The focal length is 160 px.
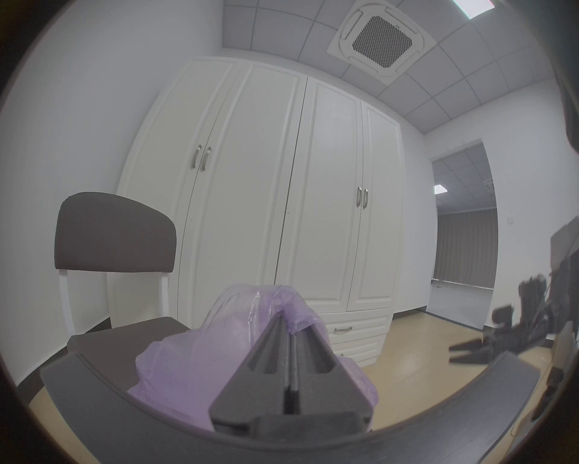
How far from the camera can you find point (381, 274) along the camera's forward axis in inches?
31.74

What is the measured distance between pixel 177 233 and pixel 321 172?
0.69 m

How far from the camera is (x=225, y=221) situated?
60.1 cm

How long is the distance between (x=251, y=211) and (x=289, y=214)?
0.16m

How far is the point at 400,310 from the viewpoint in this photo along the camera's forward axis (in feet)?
5.21

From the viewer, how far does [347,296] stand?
741 millimetres

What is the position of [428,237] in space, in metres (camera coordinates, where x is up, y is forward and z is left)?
(-0.075, 1.794, -2.005)

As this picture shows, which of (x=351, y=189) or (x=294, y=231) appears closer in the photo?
(x=294, y=231)

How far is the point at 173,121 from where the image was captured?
53.5cm

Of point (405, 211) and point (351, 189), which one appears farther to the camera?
point (405, 211)

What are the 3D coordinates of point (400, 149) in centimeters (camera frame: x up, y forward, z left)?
(60.3, 90.5, -80.2)

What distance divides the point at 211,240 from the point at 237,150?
0.40 meters

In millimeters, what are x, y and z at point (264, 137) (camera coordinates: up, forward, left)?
(437, 650, 114)

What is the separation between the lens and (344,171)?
2.478 ft

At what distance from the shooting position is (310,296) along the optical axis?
2.256ft

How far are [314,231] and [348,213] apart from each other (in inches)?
8.22

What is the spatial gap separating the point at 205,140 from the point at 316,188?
553mm

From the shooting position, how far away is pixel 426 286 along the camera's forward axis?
177.5 cm

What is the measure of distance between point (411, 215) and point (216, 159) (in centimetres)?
216.8

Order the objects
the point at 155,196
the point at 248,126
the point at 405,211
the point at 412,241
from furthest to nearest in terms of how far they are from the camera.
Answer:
the point at 412,241
the point at 405,211
the point at 248,126
the point at 155,196

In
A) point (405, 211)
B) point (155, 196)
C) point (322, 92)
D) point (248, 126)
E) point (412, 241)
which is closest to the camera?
point (155, 196)

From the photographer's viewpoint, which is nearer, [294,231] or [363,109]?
[294,231]

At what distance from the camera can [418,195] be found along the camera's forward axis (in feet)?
5.75
